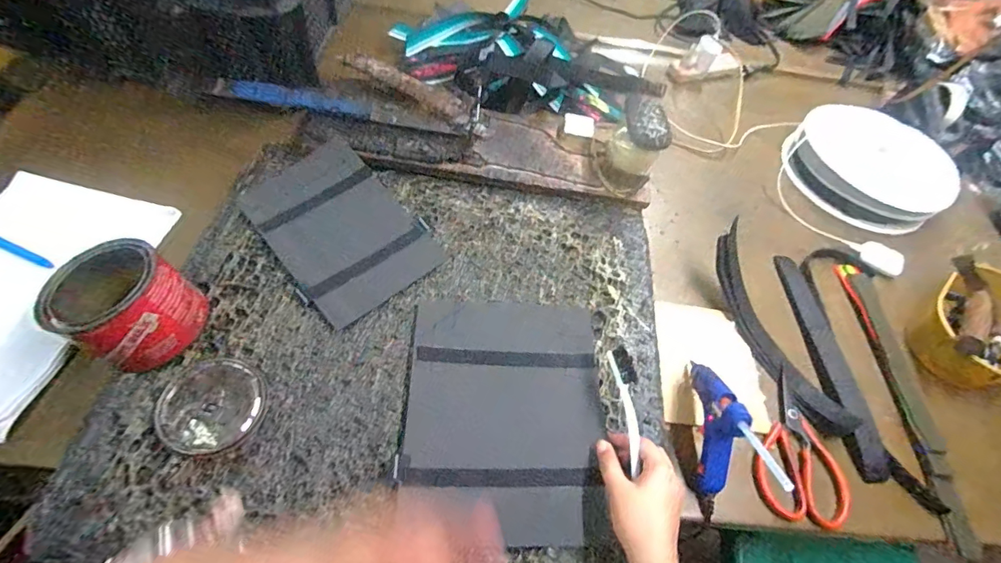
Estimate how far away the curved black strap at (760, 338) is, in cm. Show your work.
Edges: (717, 237), (838, 437)
Real size ≈ 29.2 cm
Size in pixels = √((838 − 717)² + (437 − 237)²) = 234 px
Focal length ≈ 450 px
Depth = focal length × real size ÷ size in pixels = 450 × 29.2 ÷ 234 = 56.2 cm
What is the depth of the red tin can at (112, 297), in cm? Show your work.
Edges: (68, 260), (175, 358)
Real size ≈ 14.3 cm
Size in pixels = √((175 − 68)² + (358 − 260)²) = 145 px
Depth = focal length × real size ÷ size in pixels = 450 × 14.3 ÷ 145 = 44.4 cm
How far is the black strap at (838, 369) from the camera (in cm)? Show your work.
Edges: (787, 256), (881, 483)
Real size ≈ 31.6 cm
Size in pixels = √((881 − 787)² + (483 − 256)²) = 246 px
Depth = focal length × real size ÷ size in pixels = 450 × 31.6 ÷ 246 = 57.8 cm
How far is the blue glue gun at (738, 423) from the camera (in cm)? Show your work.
Edges: (705, 365), (705, 497)
Real size ≈ 13.3 cm
Size in pixels = 497 − 365 = 132 px
Depth = focal length × real size ÷ size in pixels = 450 × 13.3 ÷ 132 = 45.3 cm
